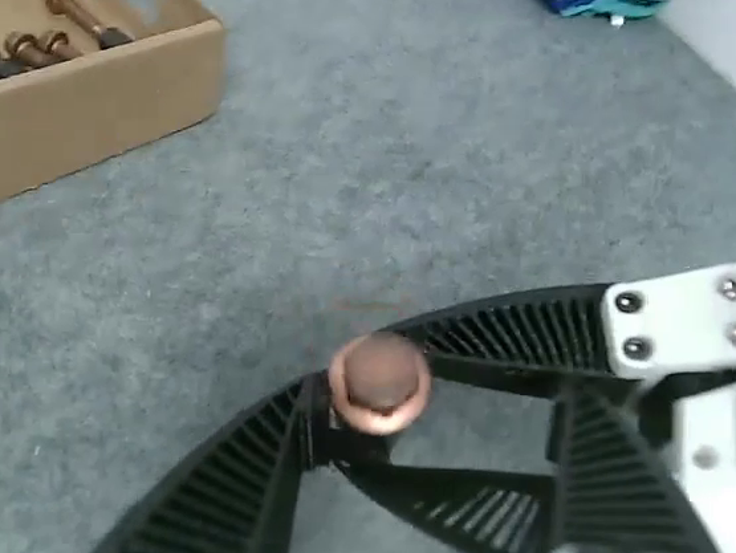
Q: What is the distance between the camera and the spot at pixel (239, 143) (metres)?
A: around 0.381 meters
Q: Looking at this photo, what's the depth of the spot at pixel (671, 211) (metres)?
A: around 0.468 meters
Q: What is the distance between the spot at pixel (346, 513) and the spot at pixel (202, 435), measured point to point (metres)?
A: around 0.075 meters
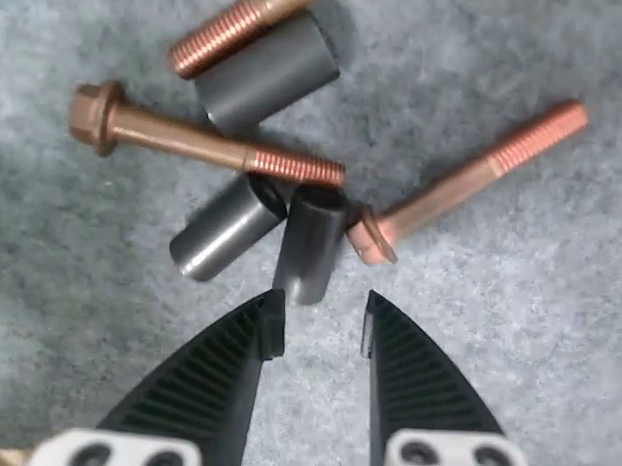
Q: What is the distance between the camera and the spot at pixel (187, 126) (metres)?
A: around 0.119 meters
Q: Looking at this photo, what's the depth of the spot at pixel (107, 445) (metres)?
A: around 0.072 meters
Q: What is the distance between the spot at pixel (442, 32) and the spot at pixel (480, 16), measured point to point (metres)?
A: around 0.010 meters
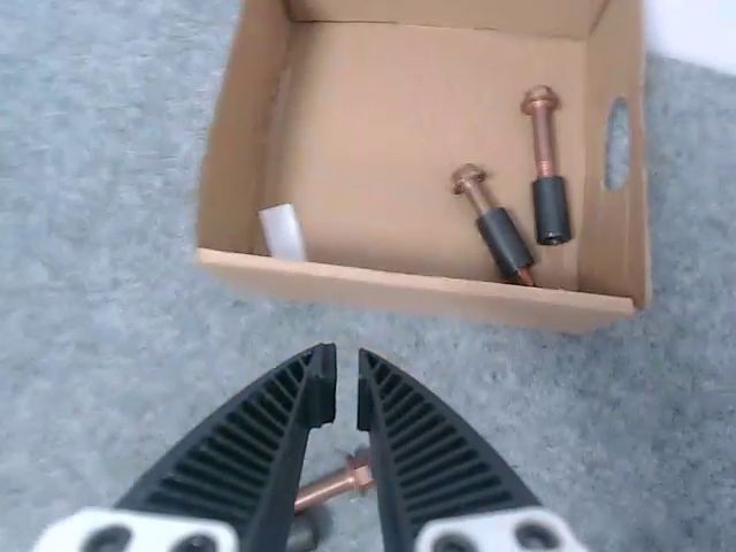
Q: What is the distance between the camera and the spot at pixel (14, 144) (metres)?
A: around 0.315 meters
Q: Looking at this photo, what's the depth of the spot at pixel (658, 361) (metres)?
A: around 0.266 meters
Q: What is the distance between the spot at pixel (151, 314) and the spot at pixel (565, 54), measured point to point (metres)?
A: around 0.281 meters
